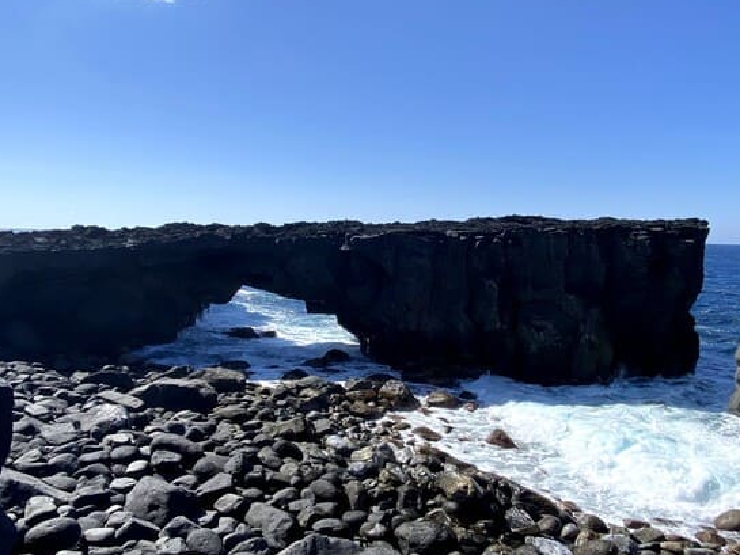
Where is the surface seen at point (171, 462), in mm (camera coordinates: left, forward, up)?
(4229, 13809, -3967)

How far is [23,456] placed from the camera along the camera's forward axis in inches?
551

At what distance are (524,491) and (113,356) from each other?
19865 mm

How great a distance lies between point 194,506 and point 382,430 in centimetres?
700

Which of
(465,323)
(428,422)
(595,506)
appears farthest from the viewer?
(465,323)

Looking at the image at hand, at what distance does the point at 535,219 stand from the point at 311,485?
74.4 ft

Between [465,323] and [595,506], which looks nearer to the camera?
[595,506]

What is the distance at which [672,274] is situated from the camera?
2731cm

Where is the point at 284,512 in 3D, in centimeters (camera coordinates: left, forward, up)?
(157, 1185, -438)

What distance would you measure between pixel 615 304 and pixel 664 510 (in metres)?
15.0

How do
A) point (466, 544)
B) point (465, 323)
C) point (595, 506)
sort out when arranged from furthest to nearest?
1. point (465, 323)
2. point (595, 506)
3. point (466, 544)

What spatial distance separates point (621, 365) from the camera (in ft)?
89.2

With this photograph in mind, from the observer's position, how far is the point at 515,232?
89.1 feet

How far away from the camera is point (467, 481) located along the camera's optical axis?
13014 millimetres

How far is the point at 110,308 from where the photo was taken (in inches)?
1153

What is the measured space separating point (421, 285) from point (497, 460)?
12.0 m

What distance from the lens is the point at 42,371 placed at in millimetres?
22226

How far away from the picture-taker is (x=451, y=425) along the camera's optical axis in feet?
63.5

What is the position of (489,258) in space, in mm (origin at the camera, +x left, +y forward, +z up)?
(-5198, 27228, 813)

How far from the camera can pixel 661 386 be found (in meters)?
25.3

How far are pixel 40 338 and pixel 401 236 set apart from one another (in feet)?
51.9

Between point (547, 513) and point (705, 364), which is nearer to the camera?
point (547, 513)

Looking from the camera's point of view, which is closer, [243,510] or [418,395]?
[243,510]
